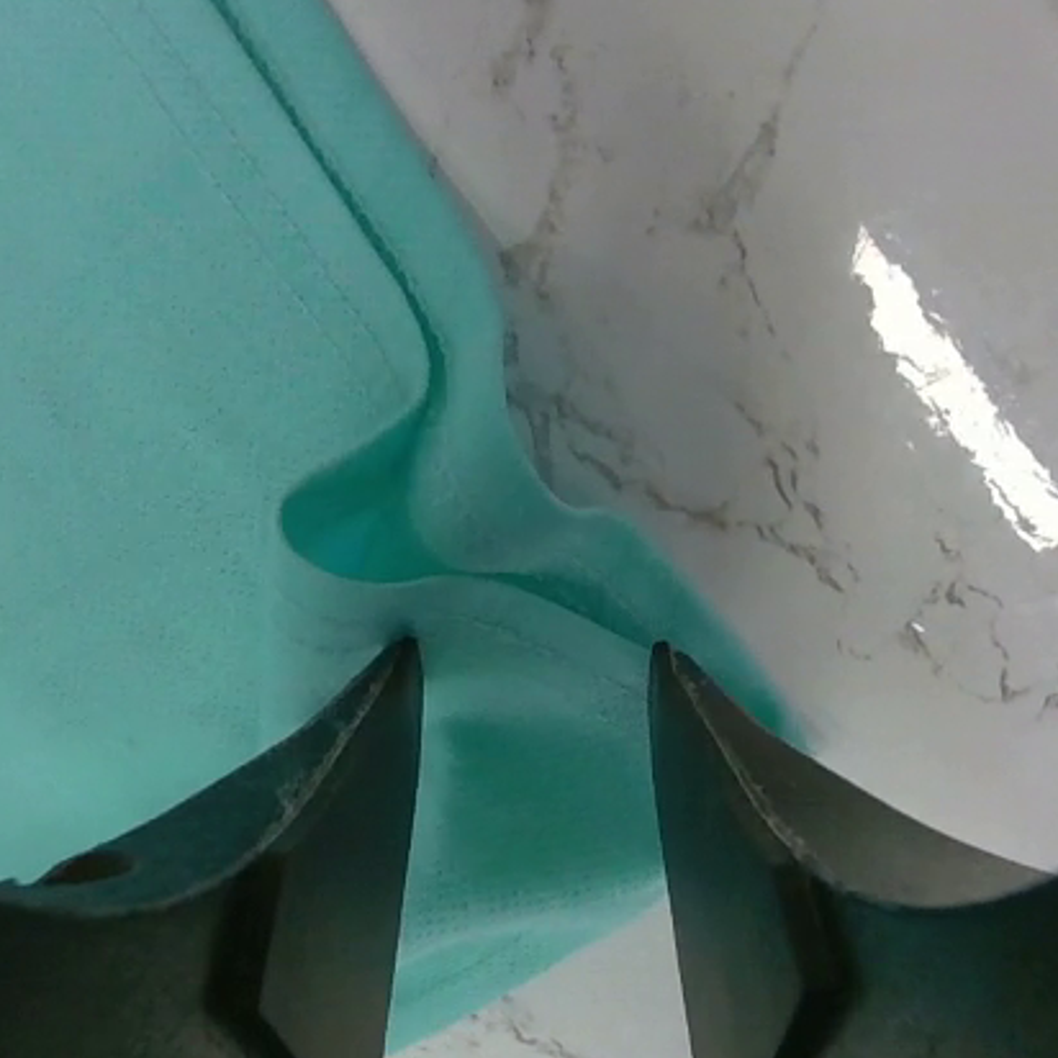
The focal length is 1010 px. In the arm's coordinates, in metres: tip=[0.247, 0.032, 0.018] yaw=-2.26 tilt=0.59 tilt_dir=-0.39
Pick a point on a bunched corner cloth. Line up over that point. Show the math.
Bunched corner cloth: at (502, 535)
Going straight down, the gripper lands at: (537, 662)
Offset right in the image ≈ -0.005 m
Offset up in the image ≈ 0.020 m
Image right, in the arm's axes = (cos(yaw), sin(yaw)) = (cos(-2.26), sin(-2.26)) = (-0.636, -0.772)
Image up, in the arm's axes = (-sin(yaw), cos(yaw)) = (0.772, -0.636)
Move = offset right * image right + offset up * image up = -0.005 * (-0.636, -0.772) + 0.020 * (0.772, -0.636) = (0.019, -0.009) m
Target = tip + move = (0.247, 0.032) + (0.019, -0.009) = (0.266, 0.023) m
Length of the move = sqrt(0.019^2 + (-0.009)^2) = 0.021 m
Lined up to begin with (within 0.02 m)? 0.021 >= 0.02, so no
